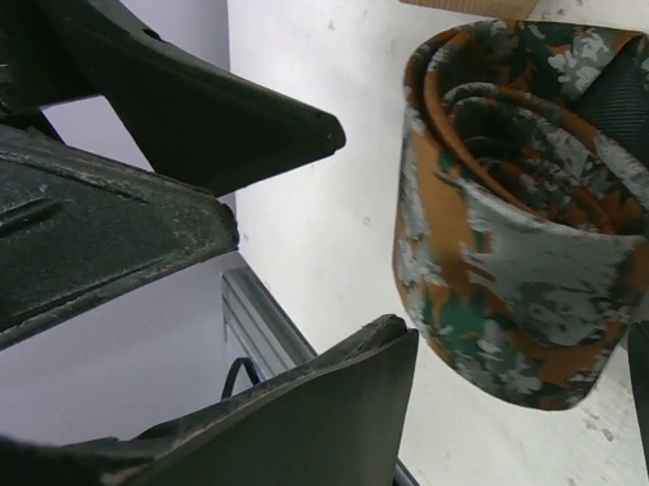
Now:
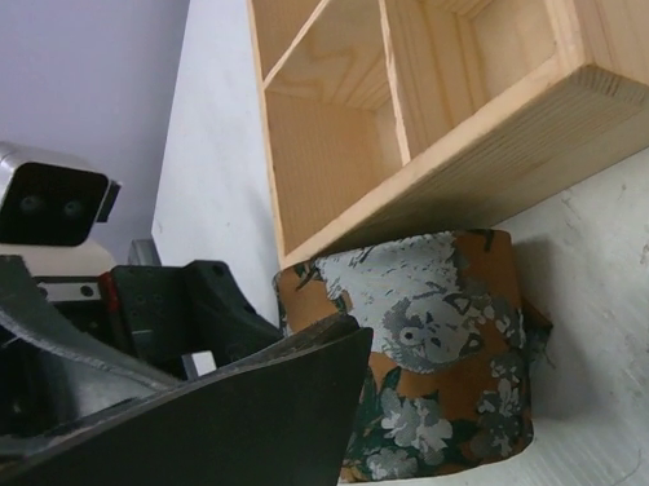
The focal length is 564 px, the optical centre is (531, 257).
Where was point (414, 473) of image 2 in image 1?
moved
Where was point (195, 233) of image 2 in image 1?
[282, 209]
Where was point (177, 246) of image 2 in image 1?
[267, 239]
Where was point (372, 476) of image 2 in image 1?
moved
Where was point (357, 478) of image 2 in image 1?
moved
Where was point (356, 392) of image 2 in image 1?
on the gripper
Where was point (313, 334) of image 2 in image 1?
on the gripper
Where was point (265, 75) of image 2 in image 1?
out of view
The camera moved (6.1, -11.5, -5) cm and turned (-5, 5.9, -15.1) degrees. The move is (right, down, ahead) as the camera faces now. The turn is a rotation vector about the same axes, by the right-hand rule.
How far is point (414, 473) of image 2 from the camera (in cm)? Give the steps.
In image 1: it moved, so can't triangulate
Estimated depth ≈ 15.2 cm
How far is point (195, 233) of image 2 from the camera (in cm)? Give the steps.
In image 1: (282, 209)
Lens distortion: small
With the camera's turn undone = (282, 209) rotated by (5, -5.9, 15.1) degrees = (234, 80)
Shift in y = 80 - 233 = -153 px
Pixels from centre = 80 - 257 = -177 px
Depth = (focal length × move down - pixels from centre × move ahead) / shift = (564 × (-11.5) - (-177) × (-5)) / (-153) = (-6486 - 885) / (-153) = -7371 / (-153) = 48.2 cm
